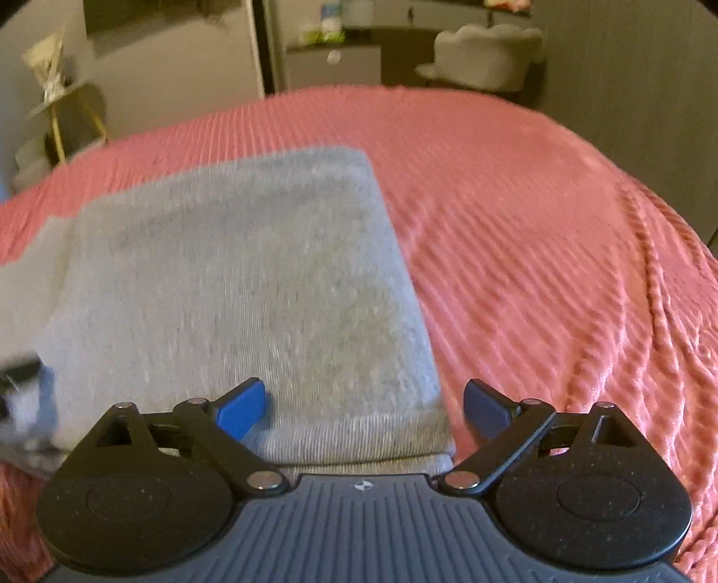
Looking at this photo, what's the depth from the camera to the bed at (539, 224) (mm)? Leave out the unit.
288
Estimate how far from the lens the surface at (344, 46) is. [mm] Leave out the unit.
1182
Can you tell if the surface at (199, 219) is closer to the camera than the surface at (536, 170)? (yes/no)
yes
